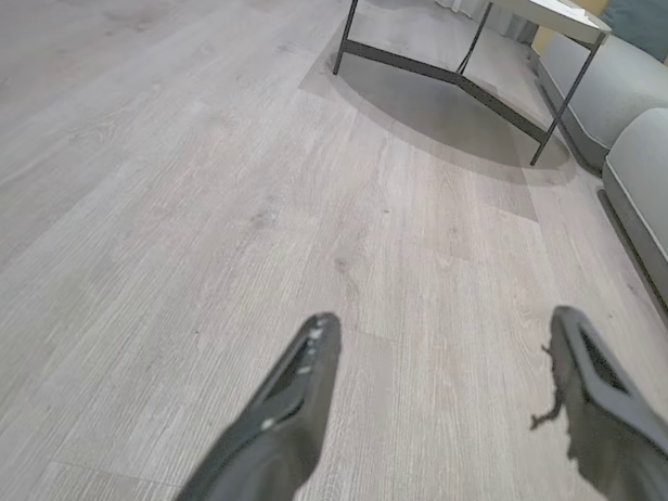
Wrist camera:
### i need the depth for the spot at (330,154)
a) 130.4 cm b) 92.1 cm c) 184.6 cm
a)

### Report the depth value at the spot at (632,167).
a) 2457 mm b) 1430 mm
b)

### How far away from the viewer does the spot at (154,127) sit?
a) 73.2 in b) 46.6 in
b)

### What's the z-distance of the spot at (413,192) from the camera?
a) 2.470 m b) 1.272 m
b)

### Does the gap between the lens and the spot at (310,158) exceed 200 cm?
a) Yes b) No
b)

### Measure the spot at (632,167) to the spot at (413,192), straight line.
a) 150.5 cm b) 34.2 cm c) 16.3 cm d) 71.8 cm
d)

